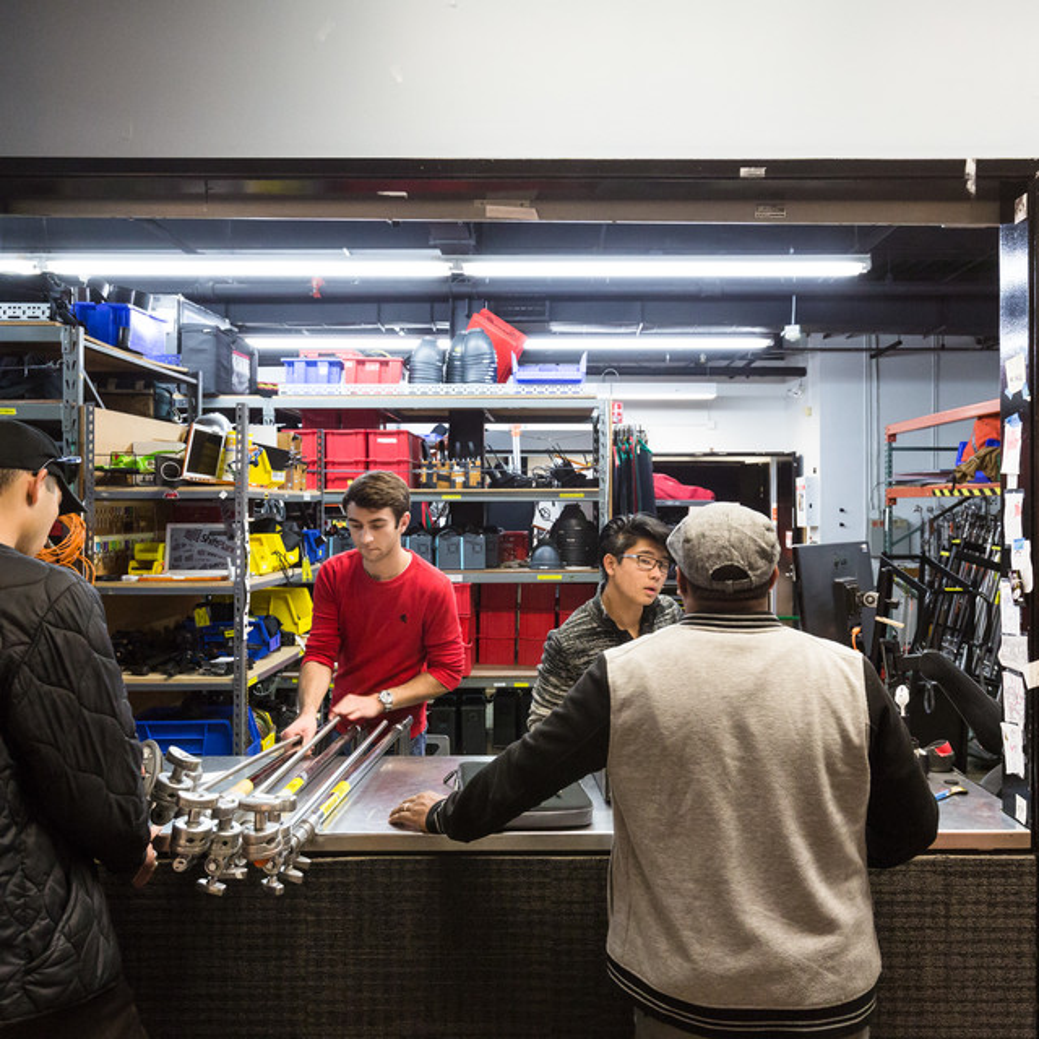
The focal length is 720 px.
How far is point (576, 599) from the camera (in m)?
5.629
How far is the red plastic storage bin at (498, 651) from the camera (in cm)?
558.6
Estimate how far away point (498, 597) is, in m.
5.590
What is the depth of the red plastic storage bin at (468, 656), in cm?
553.9
